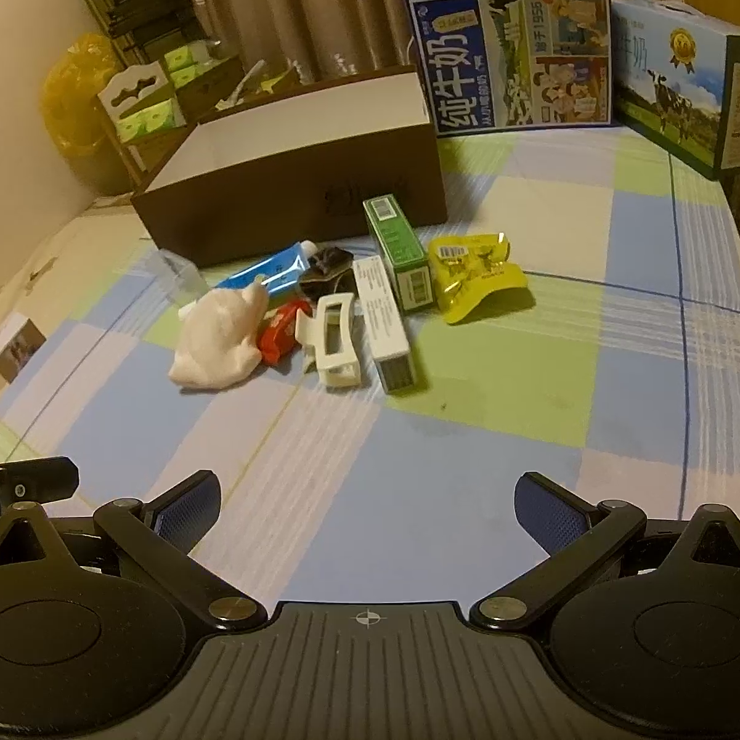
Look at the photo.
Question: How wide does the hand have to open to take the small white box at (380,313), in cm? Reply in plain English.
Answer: To grasp the small white box at (380,313), the gripper must open about 2.8 centimeters.

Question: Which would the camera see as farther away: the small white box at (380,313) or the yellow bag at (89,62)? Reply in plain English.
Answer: Comparing how far the small white box at (380,313) and the yellow bag at (89,62) are from the camera, the farther is the yellow bag.

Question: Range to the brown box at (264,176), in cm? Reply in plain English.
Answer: The z-distance from the camera to the brown box at (264,176) is 43.3 centimeters.

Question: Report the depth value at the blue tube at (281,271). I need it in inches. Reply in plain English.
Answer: Measured from the camera, the blue tube at (281,271) is 17.6 inches away.

